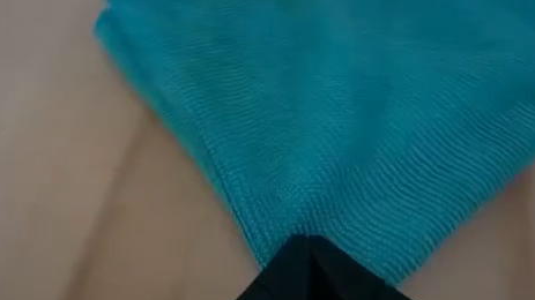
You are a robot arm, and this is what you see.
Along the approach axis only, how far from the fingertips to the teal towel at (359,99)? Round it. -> 0.04 m
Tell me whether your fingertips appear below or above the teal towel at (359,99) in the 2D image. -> Below
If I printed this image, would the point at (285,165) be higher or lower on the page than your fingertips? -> Higher
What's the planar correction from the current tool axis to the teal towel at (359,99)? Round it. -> Right 0.02 m, then up 0.04 m
